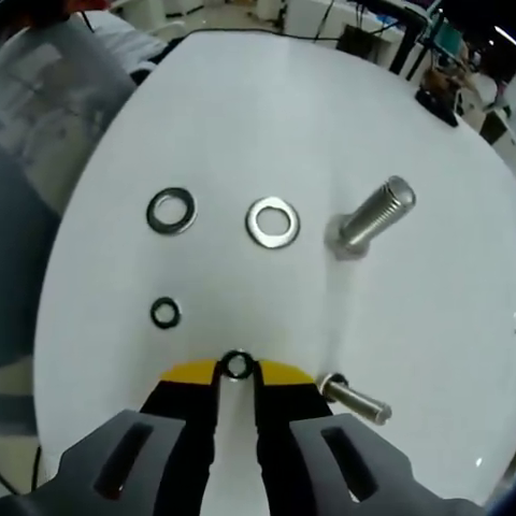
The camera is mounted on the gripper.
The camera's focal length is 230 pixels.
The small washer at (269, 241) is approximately 3.4 cm in width.
